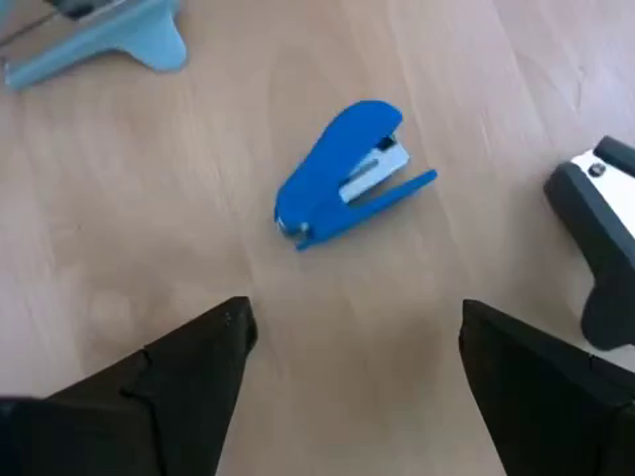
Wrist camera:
The forward distance from the fingertips along the gripper's pointing direction to the teal staple remover near x=32, y=37 is 2 cm.
In the wrist camera view, aligning the jaws with the teal staple remover near x=32, y=37 takes a move of 8 cm left and 7 cm up.
